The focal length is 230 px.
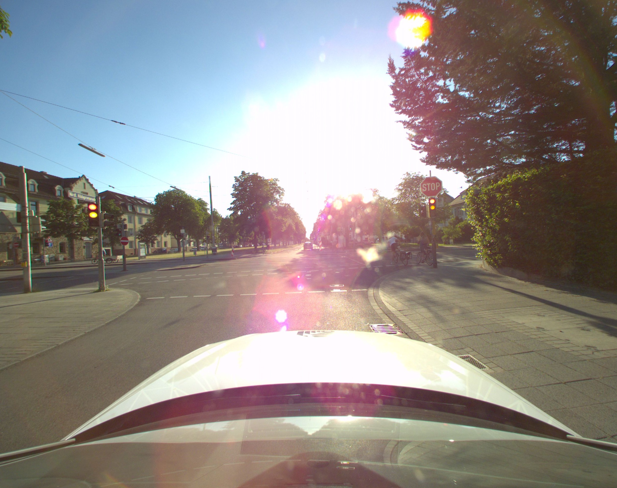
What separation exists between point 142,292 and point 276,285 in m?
4.61

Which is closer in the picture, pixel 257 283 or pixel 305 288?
pixel 305 288

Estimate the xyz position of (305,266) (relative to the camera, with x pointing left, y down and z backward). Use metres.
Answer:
(0.40, 1.39, -13.33)

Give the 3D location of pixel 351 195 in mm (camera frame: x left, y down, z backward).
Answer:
(-6193, -7371, -36476)

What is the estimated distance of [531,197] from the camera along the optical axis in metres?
5.73

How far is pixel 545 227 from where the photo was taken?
223 inches

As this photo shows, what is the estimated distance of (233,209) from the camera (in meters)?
37.1

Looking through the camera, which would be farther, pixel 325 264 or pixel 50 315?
pixel 325 264

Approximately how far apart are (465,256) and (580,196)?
12.2 metres

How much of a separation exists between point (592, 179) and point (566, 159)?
2.68 feet

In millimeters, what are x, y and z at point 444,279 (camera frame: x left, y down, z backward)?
(-4302, 1179, -7559)

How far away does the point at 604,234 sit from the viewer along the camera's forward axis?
4.52 m

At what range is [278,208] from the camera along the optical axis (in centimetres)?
4648

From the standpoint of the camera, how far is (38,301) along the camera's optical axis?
22.0 ft

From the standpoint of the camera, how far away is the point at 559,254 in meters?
5.51

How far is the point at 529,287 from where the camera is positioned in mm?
5655

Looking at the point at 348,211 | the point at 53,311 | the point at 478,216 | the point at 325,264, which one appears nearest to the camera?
the point at 53,311

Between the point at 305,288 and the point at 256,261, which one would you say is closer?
the point at 305,288

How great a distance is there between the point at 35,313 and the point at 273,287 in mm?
5659

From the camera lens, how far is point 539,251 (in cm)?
592

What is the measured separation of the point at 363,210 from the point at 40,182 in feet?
191

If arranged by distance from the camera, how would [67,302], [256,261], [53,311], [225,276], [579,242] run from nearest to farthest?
1. [579,242]
2. [53,311]
3. [67,302]
4. [225,276]
5. [256,261]

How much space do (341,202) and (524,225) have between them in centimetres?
3228
